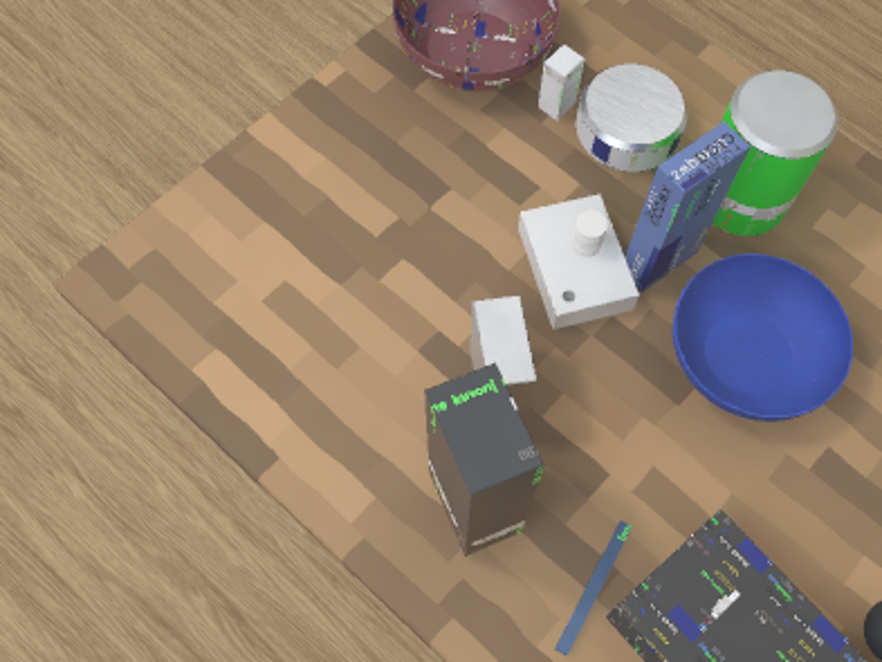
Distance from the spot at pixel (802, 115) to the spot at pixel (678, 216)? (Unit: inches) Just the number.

4.7

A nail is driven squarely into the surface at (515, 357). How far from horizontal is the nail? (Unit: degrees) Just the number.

90

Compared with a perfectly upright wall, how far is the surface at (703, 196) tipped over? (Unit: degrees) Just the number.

0

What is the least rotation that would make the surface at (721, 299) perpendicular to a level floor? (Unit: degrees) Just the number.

57

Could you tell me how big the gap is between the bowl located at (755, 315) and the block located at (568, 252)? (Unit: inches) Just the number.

1.1

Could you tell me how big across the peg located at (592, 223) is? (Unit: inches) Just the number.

0.9

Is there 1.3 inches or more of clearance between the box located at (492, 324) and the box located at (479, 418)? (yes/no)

No

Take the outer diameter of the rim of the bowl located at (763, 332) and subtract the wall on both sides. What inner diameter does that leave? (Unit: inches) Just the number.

4.8

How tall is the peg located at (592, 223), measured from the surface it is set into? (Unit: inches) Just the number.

1.1

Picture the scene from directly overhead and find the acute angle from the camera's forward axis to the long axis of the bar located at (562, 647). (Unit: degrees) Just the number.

31

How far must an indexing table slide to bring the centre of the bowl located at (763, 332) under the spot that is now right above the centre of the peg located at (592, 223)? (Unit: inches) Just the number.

5.5

